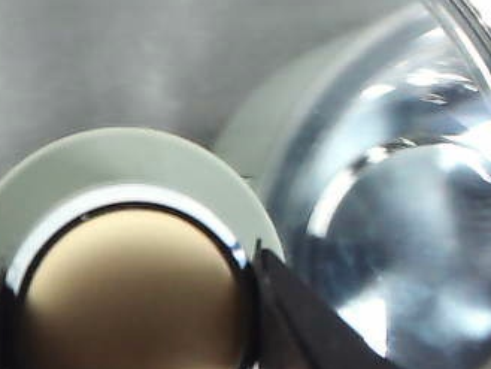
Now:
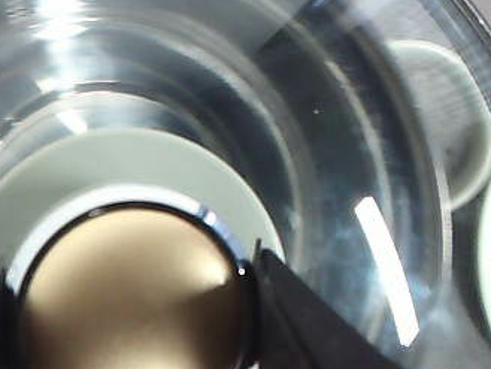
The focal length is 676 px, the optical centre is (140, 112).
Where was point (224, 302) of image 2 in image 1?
moved
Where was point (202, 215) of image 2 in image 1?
moved
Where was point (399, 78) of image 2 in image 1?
out of view
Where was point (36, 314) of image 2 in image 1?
moved
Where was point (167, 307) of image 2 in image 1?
moved
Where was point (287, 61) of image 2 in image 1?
out of view
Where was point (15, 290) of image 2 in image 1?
moved
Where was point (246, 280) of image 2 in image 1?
on the gripper
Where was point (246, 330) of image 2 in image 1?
on the gripper
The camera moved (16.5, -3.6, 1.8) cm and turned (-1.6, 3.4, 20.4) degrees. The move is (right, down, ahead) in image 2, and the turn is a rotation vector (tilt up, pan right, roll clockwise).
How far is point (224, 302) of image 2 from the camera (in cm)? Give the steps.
Same point in image 1: it moved, so can't triangulate
Depth by eye ≈ 11.6 cm
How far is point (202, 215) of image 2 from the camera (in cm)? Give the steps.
Same point in image 1: it moved, so can't triangulate
Depth by eye ≈ 12.1 cm
